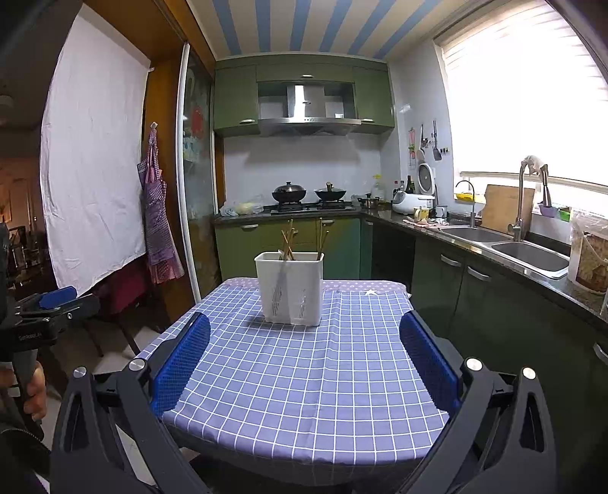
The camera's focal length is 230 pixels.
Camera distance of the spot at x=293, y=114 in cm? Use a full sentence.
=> The distance from the camera to the spot at x=293, y=114 comes out to 197.0 centimetres.
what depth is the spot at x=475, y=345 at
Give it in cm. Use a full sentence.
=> The estimated depth of the spot at x=475, y=345 from the camera is 67.2 centimetres.
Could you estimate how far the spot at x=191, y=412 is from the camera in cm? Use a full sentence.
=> As far as I can tell, the spot at x=191, y=412 is 26.9 centimetres from the camera.
